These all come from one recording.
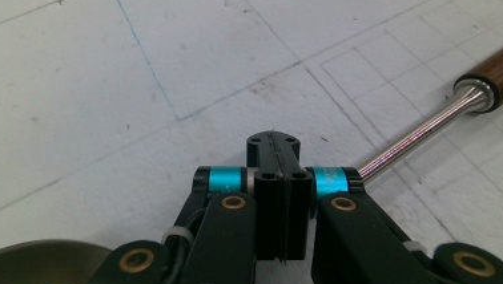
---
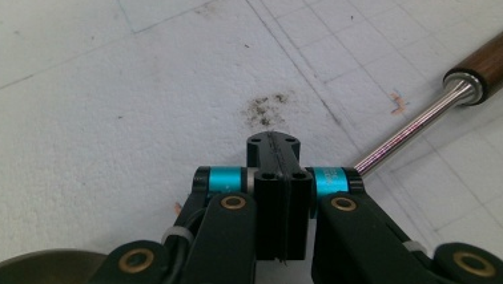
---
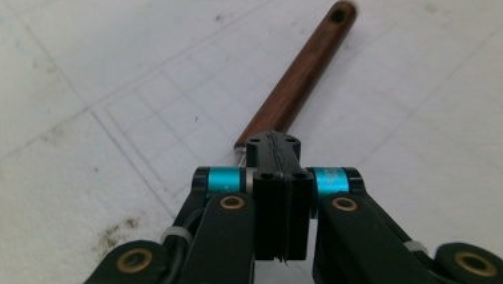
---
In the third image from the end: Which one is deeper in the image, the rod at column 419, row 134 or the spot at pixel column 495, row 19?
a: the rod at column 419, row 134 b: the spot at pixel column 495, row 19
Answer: b: the spot at pixel column 495, row 19
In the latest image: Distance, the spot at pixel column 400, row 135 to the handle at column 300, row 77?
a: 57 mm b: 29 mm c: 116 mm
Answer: a: 57 mm
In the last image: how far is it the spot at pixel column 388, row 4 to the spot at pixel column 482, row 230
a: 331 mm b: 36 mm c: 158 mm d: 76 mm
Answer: c: 158 mm
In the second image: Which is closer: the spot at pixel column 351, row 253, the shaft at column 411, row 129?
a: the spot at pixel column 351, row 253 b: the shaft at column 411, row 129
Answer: a: the spot at pixel column 351, row 253
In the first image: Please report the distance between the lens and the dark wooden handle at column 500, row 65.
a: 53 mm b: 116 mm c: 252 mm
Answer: b: 116 mm
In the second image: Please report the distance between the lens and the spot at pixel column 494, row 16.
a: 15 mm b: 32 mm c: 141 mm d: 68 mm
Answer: c: 141 mm
